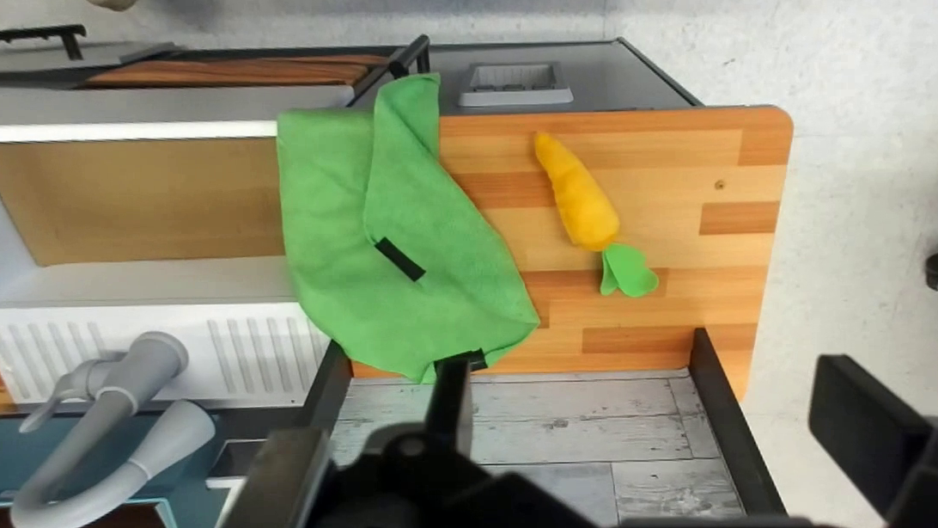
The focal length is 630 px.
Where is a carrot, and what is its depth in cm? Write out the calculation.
Pixel: (581, 203)
Edge pixels: (537, 134), (636, 297)
Size in pixels = √((636 - 537)² + (297 - 134)²) = 191 px
Physical size ≈ 16.5 cm
Depth = focal length · physical size / size in pixels = 630 · 16.5 / 191 = 54.4 cm
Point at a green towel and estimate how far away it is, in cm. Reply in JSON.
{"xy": [393, 197], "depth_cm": 51.4}
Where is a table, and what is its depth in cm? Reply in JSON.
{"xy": [725, 291], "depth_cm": 58.2}
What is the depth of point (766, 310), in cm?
123.3
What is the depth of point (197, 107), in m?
0.562
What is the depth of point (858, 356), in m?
1.280
